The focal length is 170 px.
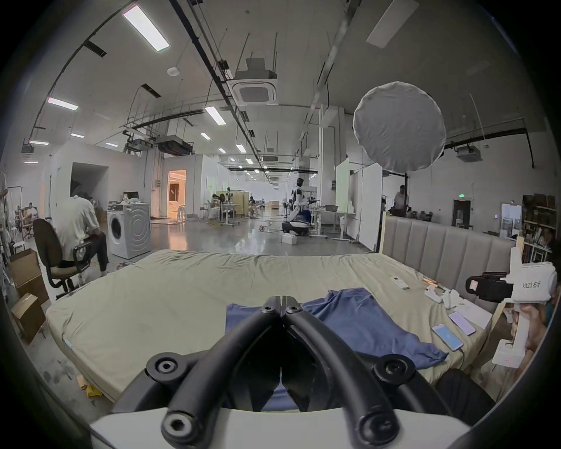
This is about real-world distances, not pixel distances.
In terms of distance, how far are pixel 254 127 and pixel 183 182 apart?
169.12 inches

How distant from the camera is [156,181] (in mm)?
5911

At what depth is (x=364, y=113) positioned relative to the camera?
1065mm

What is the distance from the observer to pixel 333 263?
1.123 m

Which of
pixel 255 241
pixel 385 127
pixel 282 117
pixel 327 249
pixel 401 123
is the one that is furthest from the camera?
pixel 282 117

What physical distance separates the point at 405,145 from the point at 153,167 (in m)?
8.225

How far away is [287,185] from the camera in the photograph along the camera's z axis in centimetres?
754.4

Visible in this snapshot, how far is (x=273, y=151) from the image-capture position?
26.064 feet

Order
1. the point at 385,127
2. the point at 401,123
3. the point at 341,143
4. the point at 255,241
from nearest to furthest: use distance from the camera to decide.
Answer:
the point at 401,123 < the point at 385,127 < the point at 255,241 < the point at 341,143

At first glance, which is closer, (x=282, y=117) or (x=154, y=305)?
(x=154, y=305)

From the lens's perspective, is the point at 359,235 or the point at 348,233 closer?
the point at 359,235

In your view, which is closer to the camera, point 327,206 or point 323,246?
point 323,246

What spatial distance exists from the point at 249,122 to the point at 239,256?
7.939 metres

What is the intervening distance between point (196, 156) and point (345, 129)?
6.392m

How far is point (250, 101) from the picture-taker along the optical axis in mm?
3081

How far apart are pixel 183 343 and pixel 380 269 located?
1.154 metres

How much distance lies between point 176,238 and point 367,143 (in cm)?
419.0

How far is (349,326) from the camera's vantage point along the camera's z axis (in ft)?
1.576

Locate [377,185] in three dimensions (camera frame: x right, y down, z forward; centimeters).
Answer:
(181.7, -74.8, 274.2)

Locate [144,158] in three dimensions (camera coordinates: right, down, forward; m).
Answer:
(-6.091, -2.958, 5.380)

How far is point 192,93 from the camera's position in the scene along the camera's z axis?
427.0 cm

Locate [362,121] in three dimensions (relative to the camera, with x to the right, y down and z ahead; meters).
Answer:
(0.698, -0.888, 1.133)

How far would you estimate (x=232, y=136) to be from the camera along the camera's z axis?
6.861m
